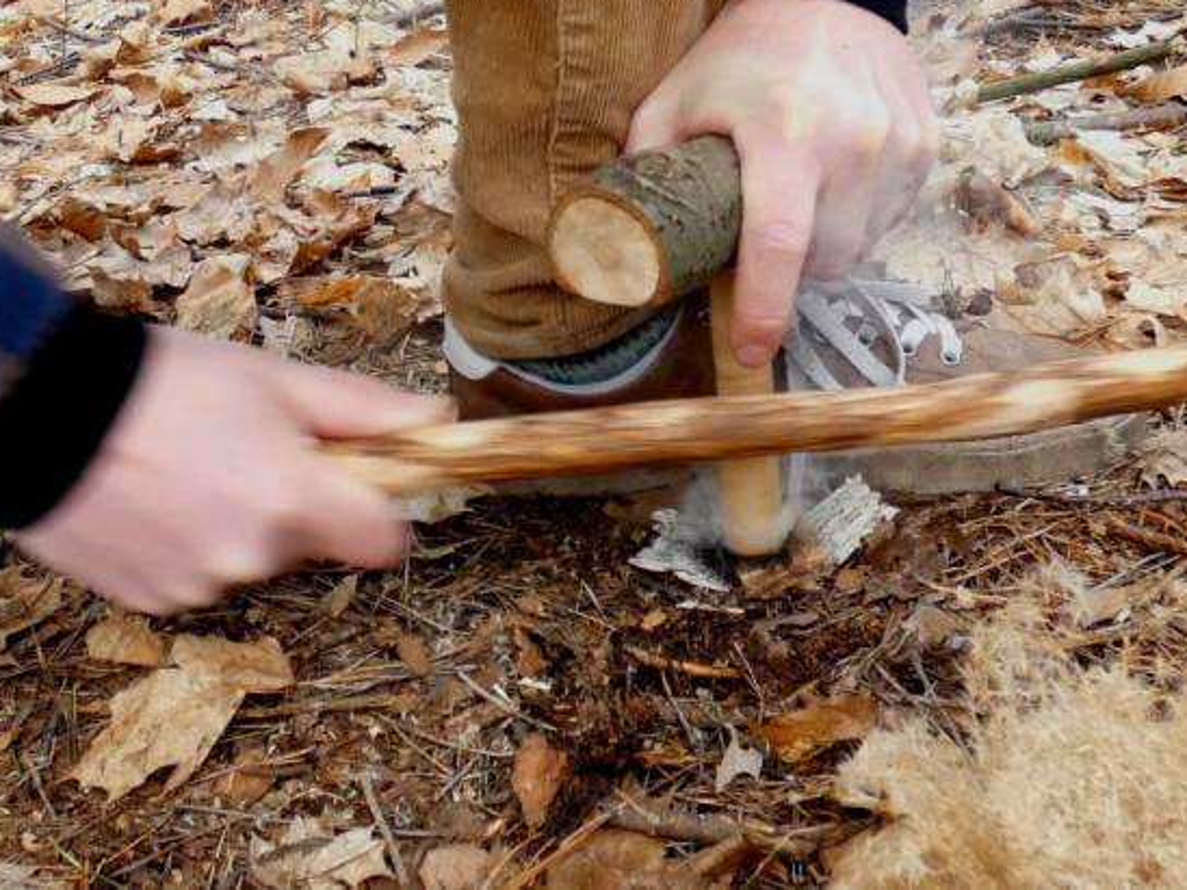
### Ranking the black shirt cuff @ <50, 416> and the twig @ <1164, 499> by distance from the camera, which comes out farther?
The twig.

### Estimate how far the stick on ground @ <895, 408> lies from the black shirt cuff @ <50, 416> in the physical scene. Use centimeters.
Roughly 31.5 centimeters.

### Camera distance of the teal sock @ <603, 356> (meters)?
Roughly 0.865 meters.

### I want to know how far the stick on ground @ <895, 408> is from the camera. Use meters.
Roughly 0.674 meters.

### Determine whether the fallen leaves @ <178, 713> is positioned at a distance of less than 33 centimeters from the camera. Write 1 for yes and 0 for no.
0

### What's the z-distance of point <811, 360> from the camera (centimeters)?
Roughly 89.2 centimeters.

